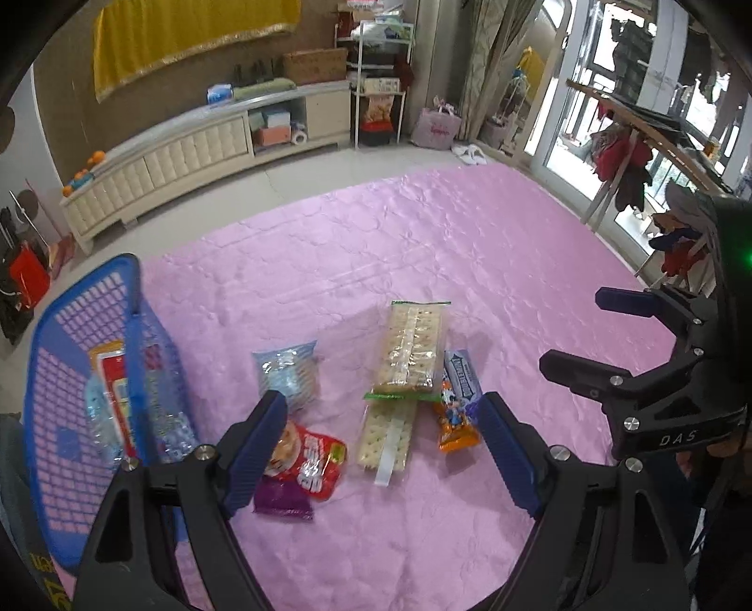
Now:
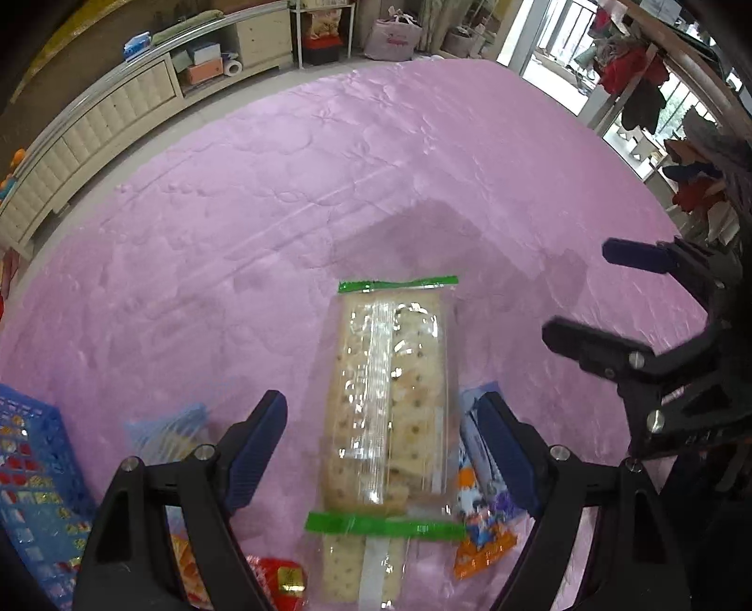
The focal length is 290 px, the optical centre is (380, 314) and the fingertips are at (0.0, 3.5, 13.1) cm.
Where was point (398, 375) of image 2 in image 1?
[417, 336]
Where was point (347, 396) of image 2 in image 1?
[392, 342]
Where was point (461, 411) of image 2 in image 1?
[446, 357]
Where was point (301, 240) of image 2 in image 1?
[373, 278]
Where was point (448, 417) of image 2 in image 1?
[438, 354]
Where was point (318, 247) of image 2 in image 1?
[381, 283]
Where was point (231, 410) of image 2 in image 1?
[327, 352]
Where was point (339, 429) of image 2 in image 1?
[387, 355]
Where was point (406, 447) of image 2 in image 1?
[418, 362]
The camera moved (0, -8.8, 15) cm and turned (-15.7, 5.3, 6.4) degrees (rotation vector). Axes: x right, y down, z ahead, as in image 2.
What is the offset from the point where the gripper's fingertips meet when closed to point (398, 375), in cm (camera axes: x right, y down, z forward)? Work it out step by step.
In image 1: (417, 336)
Lens distortion: small
Without the rotation = (417, 336) rotated by (15.7, -5.3, -6.4) degrees = (388, 253)
Disparity in y = 253 - 375 = -122 px
Pixels from centre = 253 - 314 = -61 px
Depth = (focal length * move down - pixels from centre * move ahead) / disparity = (290 * (-8.8) - (-61) * 15) / (-122) = (-2552 - (-915)) / (-122) = -1637 / (-122) = 13.4 cm
Right of the camera = (x - centre x) * depth / focal length = (398 - 380) * 13.4 / 290 = 0.8 cm
Down from the camera = (y - centre y) * depth / focal length = (375 - 314) * 13.4 / 290 = 2.8 cm
From the fingertips = (right, down, depth) - fingertips = (0.8, 2.8, 13.4) - (0.0, 3.5, 13.1) = (0.8, -0.7, 0.3) cm
Would closing now pinch that exact spot? yes
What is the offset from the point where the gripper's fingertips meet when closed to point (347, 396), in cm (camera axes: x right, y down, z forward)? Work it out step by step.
In image 1: (392, 342)
Lens distortion: small
Without the rotation = (392, 342) rotated by (15.7, -5.3, -6.4) degrees = (364, 262)
Disparity in y = 262 - 396 = -134 px
Pixels from centre = 262 - 314 = -52 px
Depth = (focal length * move down - pixels from centre * move ahead) / disparity = (290 * (-8.8) - (-52) * 15) / (-134) = (-2552 - (-780)) / (-134) = -1772 / (-134) = 13.2 cm
Right of the camera = (x - centre x) * depth / focal length = (347 - 380) * 13.2 / 290 = -1.5 cm
Down from the camera = (y - centre y) * depth / focal length = (396 - 314) * 13.2 / 290 = 3.7 cm
From the fingertips = (right, down, depth) - fingertips = (-1.5, 3.7, 13.2) - (0.0, 3.5, 13.1) = (-1.5, 0.2, 0.1) cm
Would closing now pinch that exact spot? yes
